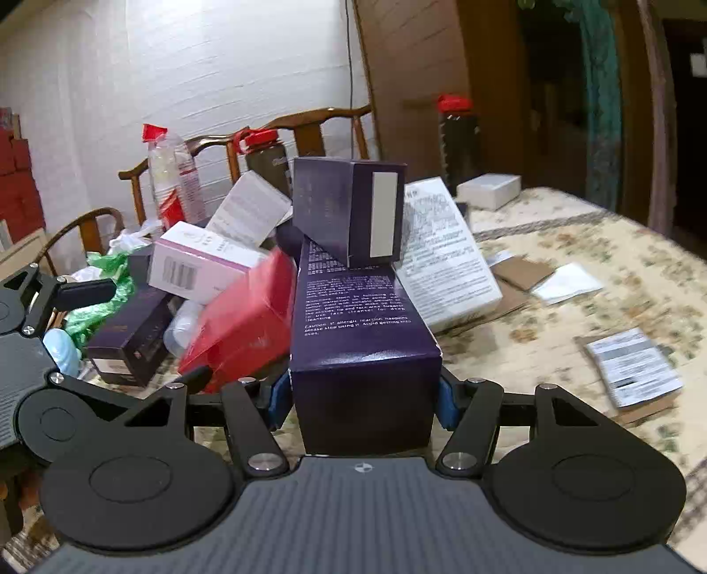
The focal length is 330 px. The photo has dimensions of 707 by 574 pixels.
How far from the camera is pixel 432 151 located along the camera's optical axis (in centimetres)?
92.5

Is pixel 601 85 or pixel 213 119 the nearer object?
pixel 601 85

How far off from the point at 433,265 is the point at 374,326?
0.11 meters

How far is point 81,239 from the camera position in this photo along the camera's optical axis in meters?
1.10

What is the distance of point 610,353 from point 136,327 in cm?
34.1

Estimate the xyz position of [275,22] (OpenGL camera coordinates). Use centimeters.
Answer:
(-37.6, 110.0, -103.2)

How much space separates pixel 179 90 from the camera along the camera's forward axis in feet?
3.40

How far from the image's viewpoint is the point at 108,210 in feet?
3.57

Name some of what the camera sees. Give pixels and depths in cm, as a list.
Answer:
- smaller purple box (349, 212): 14.9 cm
- white printed box (446, 256): 20.6 cm
- long purple box (354, 309): 12.3 cm
- desk (575, 247): 29.4 cm

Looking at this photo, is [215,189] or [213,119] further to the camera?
[215,189]

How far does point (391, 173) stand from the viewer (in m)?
0.15

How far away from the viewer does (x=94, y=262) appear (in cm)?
30.9

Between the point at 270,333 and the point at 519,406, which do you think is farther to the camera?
the point at 270,333

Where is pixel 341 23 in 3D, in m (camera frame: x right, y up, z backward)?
(-0.101, 1.146, -1.121)

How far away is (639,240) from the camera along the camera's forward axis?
0.28 meters

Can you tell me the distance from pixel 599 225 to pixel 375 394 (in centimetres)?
38.8

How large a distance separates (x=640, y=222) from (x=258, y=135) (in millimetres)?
1315

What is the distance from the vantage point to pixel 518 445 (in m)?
0.13
